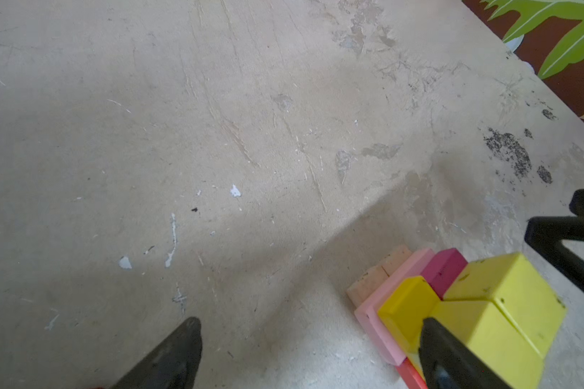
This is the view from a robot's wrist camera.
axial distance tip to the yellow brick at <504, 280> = 0.015 m.
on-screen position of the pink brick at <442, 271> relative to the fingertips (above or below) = Above.
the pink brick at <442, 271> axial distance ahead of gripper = 0.037 m.
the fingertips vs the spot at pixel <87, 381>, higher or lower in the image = Higher.
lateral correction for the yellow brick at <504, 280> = 0.084 m to the right.
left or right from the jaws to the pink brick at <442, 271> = Right.
